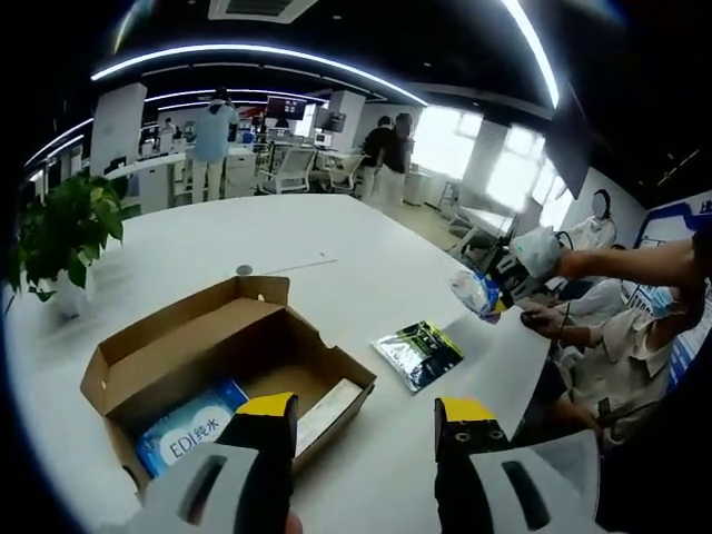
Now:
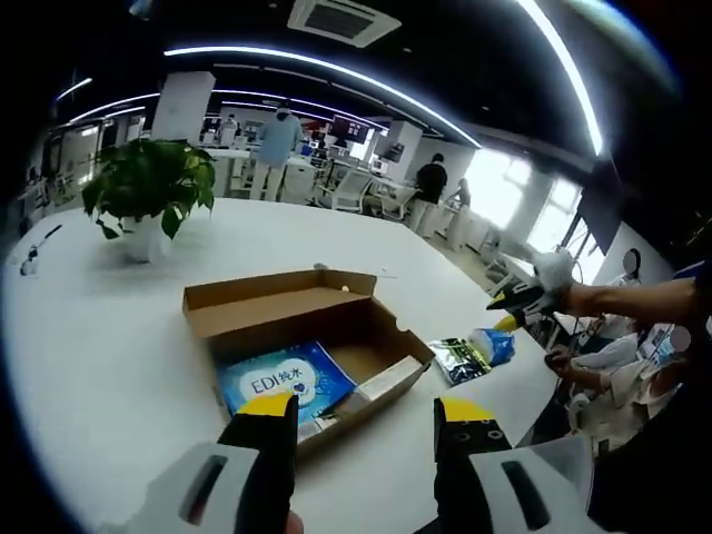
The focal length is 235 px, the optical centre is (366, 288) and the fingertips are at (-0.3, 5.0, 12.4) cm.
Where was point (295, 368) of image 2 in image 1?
[211, 419]
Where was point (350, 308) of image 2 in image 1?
[266, 325]
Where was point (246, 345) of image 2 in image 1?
[156, 404]
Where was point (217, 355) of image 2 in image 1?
[127, 426]
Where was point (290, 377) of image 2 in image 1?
[207, 432]
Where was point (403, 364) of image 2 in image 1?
[337, 392]
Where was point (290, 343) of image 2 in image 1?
[204, 386]
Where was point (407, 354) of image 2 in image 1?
[342, 377]
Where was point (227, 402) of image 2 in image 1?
[149, 470]
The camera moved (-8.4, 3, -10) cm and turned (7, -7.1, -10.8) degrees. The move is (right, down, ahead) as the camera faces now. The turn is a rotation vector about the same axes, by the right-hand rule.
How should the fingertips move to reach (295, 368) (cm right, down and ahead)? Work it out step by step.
Same point in image 1: (211, 419)
Lens distortion: too large to triangulate
Depth ≈ 30.4 cm
Right of the camera ≈ -10.0 cm
Down from the camera ≈ 11.2 cm
Offset = (right, down, depth) − fingertips = (-10.0, 11.2, 30.4) − (-0.3, 5.0, 12.4) = (-9.7, 6.2, 18.0) cm
Between the fingers? no
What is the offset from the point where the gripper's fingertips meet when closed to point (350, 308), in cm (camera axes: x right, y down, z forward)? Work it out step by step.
Same point in image 1: (266, 325)
Lens distortion: too large to triangulate
Depth ≈ 38.9 cm
Right of the camera = (x − centre x) × depth / focal length = (350 − 366) × 38.9 / 235 = -2.6 cm
Down from the camera = (y − centre y) × depth / focal length = (308 − 288) × 38.9 / 235 = 3.3 cm
Offset = (right, down, depth) − fingertips = (-2.6, 3.3, 38.9) − (-0.3, 5.0, 12.4) = (-2.3, -1.7, 26.5) cm
Between the fingers? no
